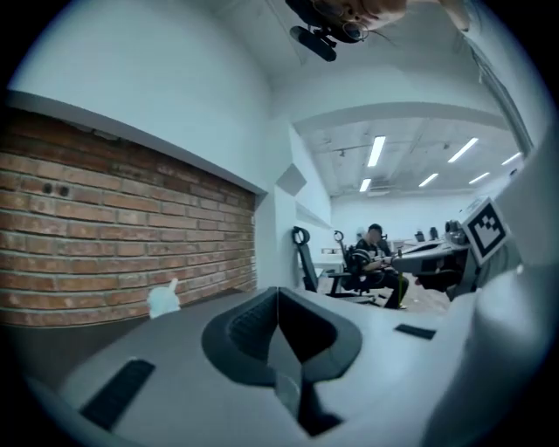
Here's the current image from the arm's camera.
**Question:** In this photo, does point (339,168) lie less than 1 meter from the point the shot was taken from?
**Answer:** no

**Question:** In this photo, does point (347,168) lie less than 7 meters from the point the shot was taken from?
**Answer:** yes

**Question:** In this photo, does point (326,284) lie less than 1 meter from the point the shot was taken from?
**Answer:** no

